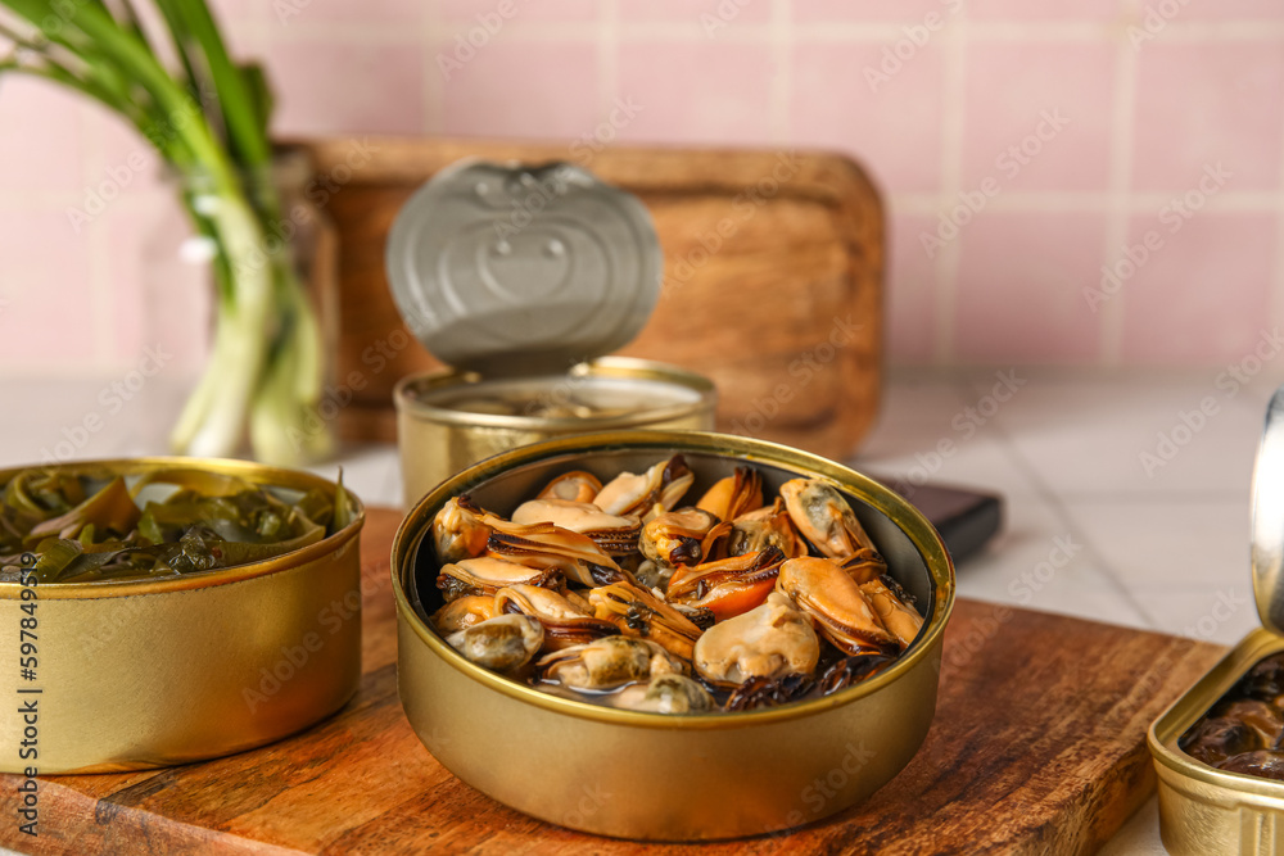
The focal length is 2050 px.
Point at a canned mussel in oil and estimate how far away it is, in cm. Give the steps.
Position in the image: (654, 653)
Opposite edges: (399, 623), (939, 646)
Size in the image = √((939 − 399)² + (646 − 623)²) = 540 px
Physical size ≈ 9.3 cm
Distance from the camera = focal length × physical size ÷ size in the image = 2050 × 9.3 ÷ 540 = 35.3 cm
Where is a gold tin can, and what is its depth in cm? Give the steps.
Position in the image: (661, 747)
Opposite edges: (399, 670), (935, 685)
Size in the image = √((935 − 399)² + (685 − 670)²) = 536 px
Physical size ≈ 9.0 cm
Distance from the camera = focal length × physical size ÷ size in the image = 2050 × 9.0 ÷ 536 = 34.4 cm
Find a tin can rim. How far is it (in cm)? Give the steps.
Position in the image: (710, 445)
Opposite edges: (390, 565), (953, 573)
Size in the image = √((953 − 390)² + (573 − 565)²) = 563 px
Physical size ≈ 10.5 cm
Distance from the camera = focal length × physical size ÷ size in the image = 2050 × 10.5 ÷ 563 = 38.2 cm
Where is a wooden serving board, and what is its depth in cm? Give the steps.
Position in the image: (717, 291)
Opposite edges: (342, 245), (881, 302)
Size in the image = √((881 − 342)² + (302 − 245)²) = 542 px
Physical size ≈ 17.1 cm
Distance from the camera = focal length × physical size ÷ size in the image = 2050 × 17.1 ÷ 542 = 64.7 cm
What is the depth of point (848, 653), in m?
0.36
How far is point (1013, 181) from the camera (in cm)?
75.2
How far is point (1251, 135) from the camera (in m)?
0.74
